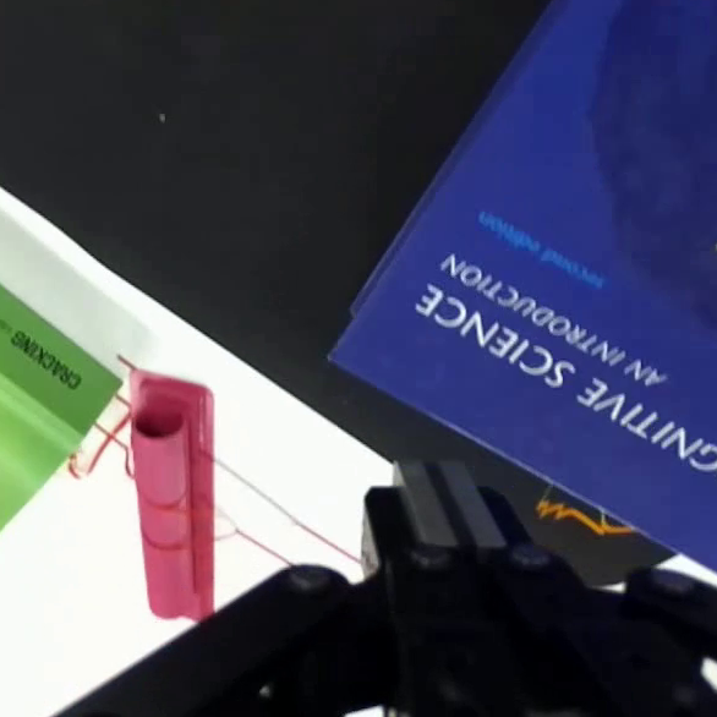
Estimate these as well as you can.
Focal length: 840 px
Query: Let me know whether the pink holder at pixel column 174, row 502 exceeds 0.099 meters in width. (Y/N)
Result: N
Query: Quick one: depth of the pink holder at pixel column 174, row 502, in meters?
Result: 0.424 meters or so.
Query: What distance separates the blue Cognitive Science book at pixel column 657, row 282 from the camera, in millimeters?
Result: 249 millimeters or so.
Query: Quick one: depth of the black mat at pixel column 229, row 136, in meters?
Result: Around 0.305 meters.
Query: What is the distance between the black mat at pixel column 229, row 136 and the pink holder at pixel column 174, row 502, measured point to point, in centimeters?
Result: Roughly 19.1 centimeters in a straight line.
